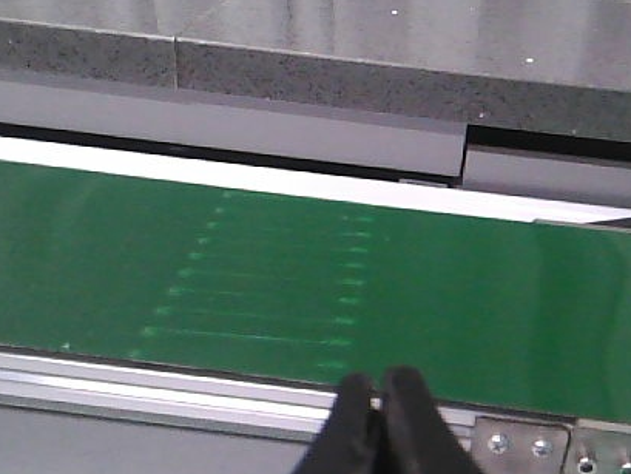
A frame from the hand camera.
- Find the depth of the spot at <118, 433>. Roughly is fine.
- 0.35 metres
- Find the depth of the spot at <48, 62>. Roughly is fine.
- 0.58 metres
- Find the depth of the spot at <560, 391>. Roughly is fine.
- 0.28 metres
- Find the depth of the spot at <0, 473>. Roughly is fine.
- 0.33 metres
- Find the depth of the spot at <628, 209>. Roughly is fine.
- 0.57 metres
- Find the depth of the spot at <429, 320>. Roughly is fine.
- 0.31 metres
